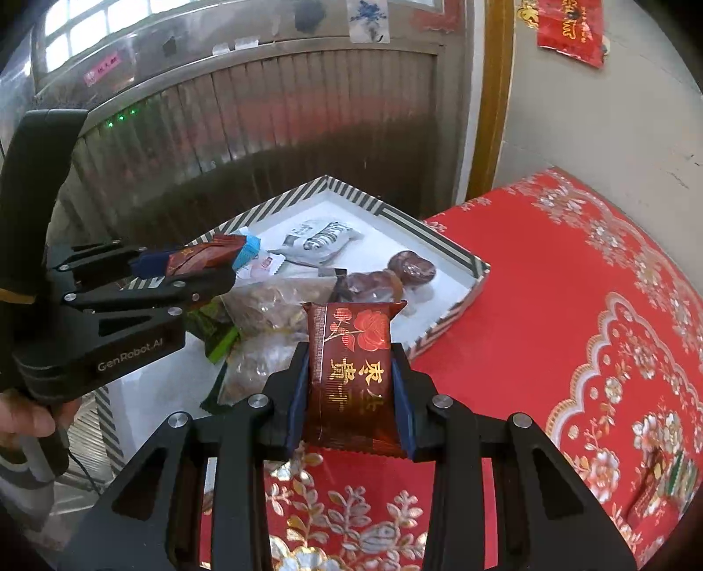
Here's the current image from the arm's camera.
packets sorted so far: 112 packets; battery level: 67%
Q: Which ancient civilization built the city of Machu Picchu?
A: Machu Picchu was built by the Inca in the fifteenth century.
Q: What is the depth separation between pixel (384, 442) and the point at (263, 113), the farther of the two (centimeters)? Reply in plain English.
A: The point at (263, 113) is 19.4 centimetres farther back.
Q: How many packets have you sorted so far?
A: I have sorted 112 packets so far.
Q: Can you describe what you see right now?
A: My gripper is holding a dark red snack packet above a table with a floral red cloth, with a striped-edged box of wrapped snacks behind it and another gripper on the left holding a packet.
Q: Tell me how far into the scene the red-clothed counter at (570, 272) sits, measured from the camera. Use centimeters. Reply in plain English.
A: 23.3 centimetres.
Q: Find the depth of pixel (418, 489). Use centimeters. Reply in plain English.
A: The camera is 13.0 centimetres from pixel (418, 489).
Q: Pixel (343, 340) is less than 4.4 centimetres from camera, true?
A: nope
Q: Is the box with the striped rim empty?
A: No, it has snacks in it.
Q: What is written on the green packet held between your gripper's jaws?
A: That packet is dark red, not green.
